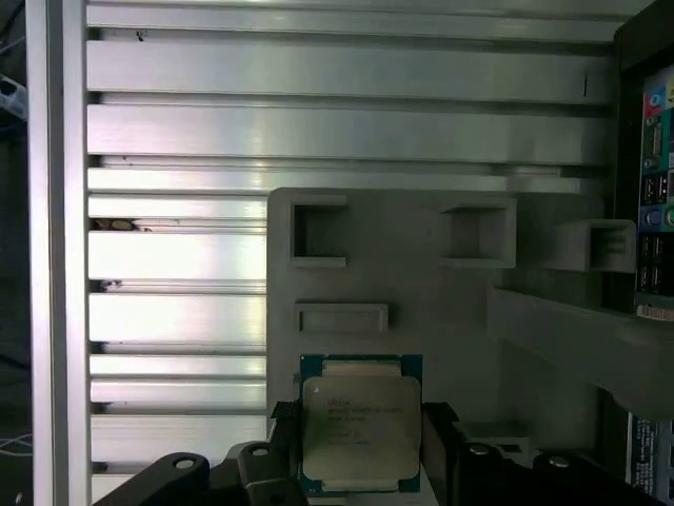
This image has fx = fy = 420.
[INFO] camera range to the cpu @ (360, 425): 14.4 centimeters
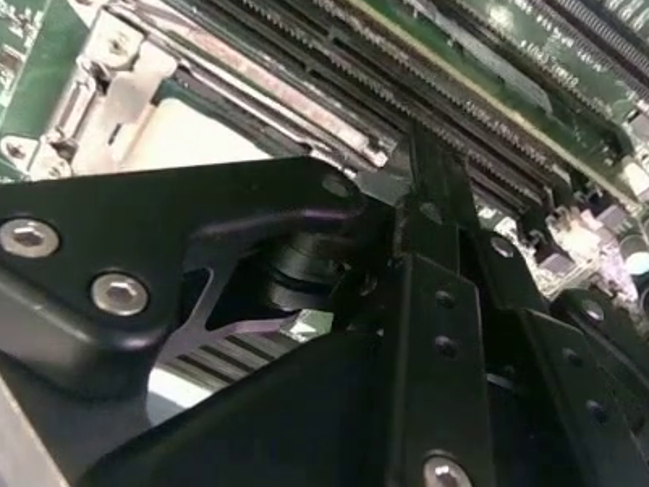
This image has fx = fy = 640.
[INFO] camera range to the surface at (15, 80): 17.9 centimeters
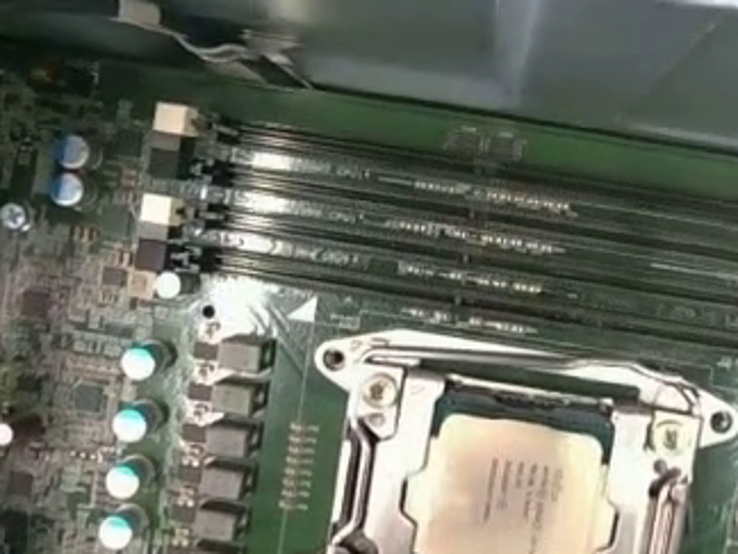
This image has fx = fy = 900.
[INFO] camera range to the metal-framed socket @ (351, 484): 22.2 centimeters
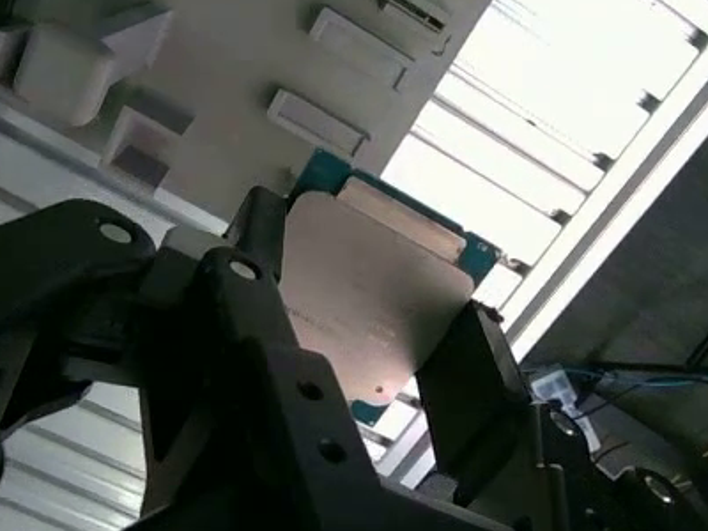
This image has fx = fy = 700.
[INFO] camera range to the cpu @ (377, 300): 14.6 centimeters
